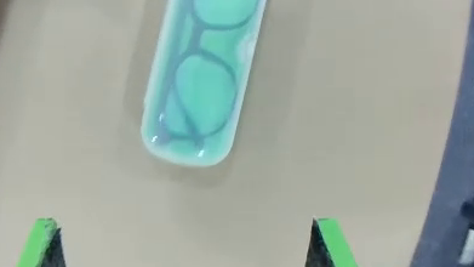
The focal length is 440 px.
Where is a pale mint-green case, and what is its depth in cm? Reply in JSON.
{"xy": [210, 30], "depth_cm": 27.8}
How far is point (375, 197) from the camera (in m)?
0.320
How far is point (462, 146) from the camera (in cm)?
125.2
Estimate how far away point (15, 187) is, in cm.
28.9
